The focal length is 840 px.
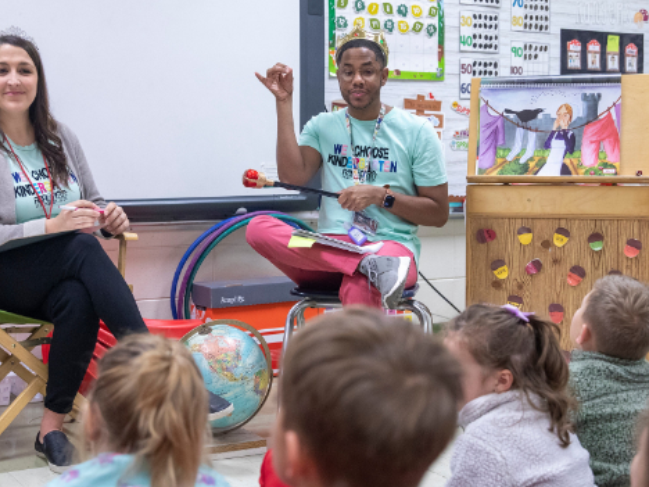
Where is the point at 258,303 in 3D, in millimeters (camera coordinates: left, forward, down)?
(267, 3409, 241)

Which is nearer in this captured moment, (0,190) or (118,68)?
(0,190)

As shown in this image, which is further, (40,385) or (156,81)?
(156,81)

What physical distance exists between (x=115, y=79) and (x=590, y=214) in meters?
1.85

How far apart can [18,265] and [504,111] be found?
1793 mm

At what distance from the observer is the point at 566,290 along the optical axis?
3032 mm

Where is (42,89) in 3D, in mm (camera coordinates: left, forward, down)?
(892, 2628, -486)

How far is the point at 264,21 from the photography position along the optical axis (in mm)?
3502

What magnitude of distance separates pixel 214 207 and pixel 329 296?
43.5 inches

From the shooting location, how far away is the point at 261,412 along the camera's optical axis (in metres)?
3.05

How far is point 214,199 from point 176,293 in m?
0.41

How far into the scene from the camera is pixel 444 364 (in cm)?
85

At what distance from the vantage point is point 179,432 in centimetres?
100

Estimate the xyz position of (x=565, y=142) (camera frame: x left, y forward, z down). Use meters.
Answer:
(-0.87, 3.05, -0.37)

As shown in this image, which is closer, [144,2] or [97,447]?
[97,447]

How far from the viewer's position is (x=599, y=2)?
4489mm

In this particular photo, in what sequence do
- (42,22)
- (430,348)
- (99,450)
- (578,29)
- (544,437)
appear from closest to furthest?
(430,348), (99,450), (544,437), (42,22), (578,29)

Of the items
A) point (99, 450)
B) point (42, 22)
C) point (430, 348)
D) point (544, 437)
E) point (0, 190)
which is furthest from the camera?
point (42, 22)

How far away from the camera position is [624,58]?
459cm

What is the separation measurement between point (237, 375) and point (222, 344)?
0.34 feet

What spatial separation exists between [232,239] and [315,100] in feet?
2.26

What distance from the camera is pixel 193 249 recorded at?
10.9 feet

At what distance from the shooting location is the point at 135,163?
330 cm
